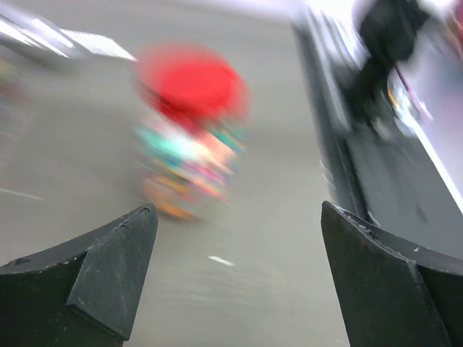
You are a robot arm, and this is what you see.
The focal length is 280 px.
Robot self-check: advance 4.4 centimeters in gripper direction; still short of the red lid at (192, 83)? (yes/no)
Yes.

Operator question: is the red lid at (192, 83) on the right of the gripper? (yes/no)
No.

